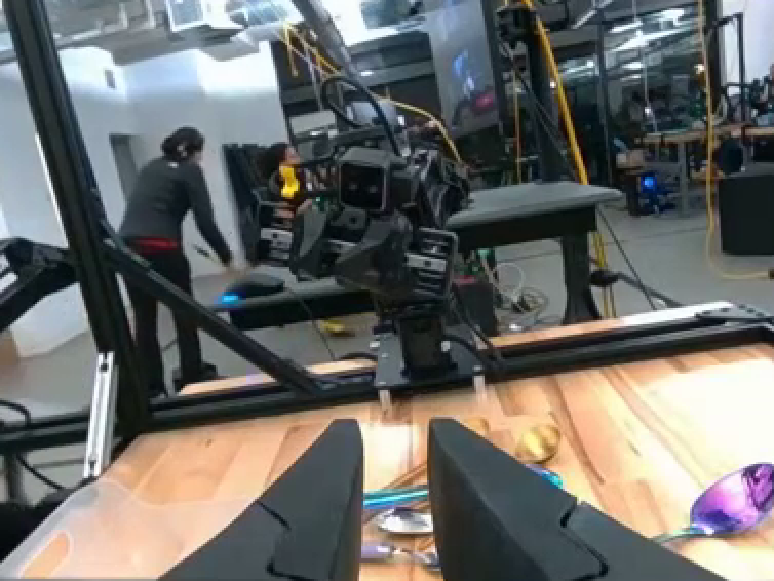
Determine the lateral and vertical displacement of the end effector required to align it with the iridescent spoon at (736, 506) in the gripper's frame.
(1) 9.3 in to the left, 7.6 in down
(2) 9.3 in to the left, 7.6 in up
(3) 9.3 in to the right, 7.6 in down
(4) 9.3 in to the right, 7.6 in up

3

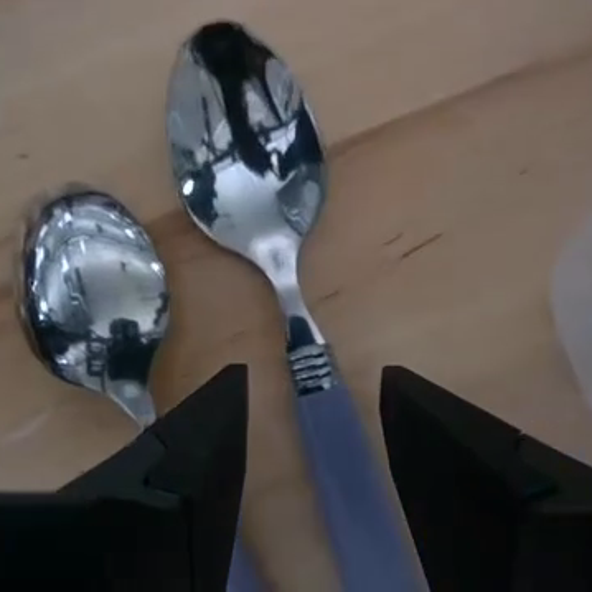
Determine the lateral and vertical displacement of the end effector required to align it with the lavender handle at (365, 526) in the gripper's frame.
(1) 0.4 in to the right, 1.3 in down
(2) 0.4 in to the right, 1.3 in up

1

